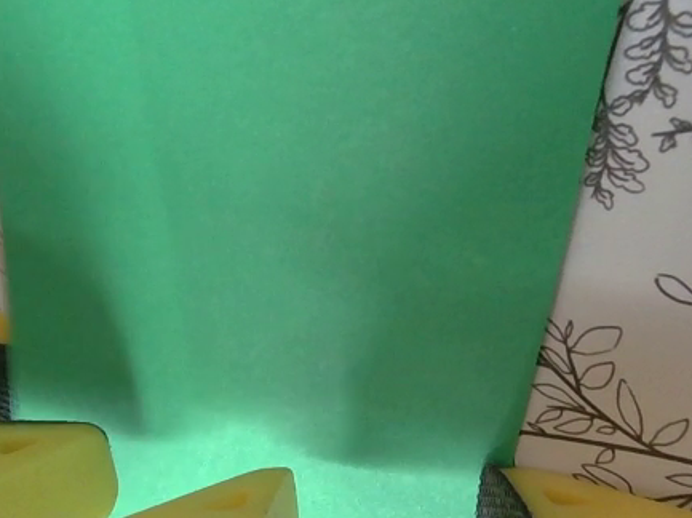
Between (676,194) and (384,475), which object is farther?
(384,475)

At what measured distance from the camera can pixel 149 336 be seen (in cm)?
11.2

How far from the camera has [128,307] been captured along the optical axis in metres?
0.112

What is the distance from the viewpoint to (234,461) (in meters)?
0.114

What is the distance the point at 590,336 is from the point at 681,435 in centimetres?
1.6

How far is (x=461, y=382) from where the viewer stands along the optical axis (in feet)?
0.277

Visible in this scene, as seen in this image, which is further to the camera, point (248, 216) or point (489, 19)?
point (248, 216)

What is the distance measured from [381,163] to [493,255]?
18 millimetres

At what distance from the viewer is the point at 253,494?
0.264ft

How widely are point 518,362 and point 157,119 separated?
0.061 m

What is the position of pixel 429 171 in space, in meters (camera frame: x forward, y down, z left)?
(0.074, -0.010, -0.010)

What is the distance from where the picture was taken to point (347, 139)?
0.078 metres

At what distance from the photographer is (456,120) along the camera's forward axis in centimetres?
7.0

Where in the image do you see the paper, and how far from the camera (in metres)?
(291, 144), 0.082 metres

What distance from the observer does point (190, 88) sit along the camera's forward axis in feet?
0.285

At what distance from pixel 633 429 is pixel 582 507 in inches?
0.46

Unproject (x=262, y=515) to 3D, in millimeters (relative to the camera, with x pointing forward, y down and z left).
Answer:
(74, 30, 10)
